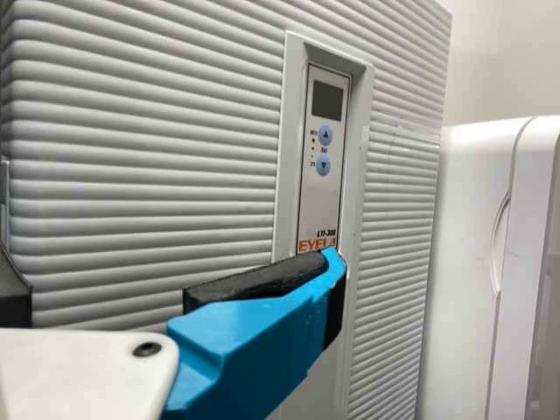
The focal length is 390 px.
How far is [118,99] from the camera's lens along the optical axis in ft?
0.505

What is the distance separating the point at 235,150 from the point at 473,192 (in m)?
0.234

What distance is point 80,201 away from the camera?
0.150 meters

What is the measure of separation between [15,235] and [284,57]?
0.146 m

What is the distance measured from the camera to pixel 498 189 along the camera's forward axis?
31.8cm

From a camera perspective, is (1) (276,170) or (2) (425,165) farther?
(2) (425,165)

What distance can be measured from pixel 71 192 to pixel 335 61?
16.1 cm

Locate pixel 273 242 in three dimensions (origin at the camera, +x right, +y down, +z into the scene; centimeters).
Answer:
(-0.2, 2.0, 21.7)

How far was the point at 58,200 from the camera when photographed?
145 mm

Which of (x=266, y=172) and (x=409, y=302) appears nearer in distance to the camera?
(x=266, y=172)

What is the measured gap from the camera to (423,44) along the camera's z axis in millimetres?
301

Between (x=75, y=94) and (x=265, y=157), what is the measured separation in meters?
0.092

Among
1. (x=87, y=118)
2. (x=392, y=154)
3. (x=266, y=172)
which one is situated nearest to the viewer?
(x=87, y=118)

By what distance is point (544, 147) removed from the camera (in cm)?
29.1

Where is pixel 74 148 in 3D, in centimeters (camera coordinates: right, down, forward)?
(-7.5, -2.2, 14.6)

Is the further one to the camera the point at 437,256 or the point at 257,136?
the point at 437,256

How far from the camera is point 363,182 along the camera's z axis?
265mm

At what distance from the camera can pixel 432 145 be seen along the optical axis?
1.085ft

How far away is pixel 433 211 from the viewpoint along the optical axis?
346mm

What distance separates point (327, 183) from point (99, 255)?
5.49 inches

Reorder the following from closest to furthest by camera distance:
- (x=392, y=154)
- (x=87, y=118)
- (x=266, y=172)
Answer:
(x=87, y=118), (x=266, y=172), (x=392, y=154)

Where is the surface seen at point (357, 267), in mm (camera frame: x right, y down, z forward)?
(56, 42, 272)

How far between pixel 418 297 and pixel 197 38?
279 millimetres
